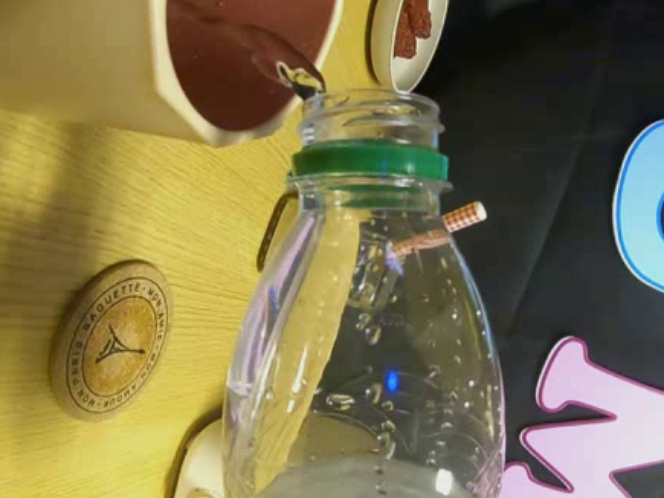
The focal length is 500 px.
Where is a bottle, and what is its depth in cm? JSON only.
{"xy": [364, 410], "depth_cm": 8.6}
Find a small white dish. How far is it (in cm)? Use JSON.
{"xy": [412, 16], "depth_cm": 46.0}
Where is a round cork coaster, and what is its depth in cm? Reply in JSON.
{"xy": [110, 341], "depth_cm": 24.4}
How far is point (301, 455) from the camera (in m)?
0.087
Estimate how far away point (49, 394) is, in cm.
20.7
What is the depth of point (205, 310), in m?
0.338
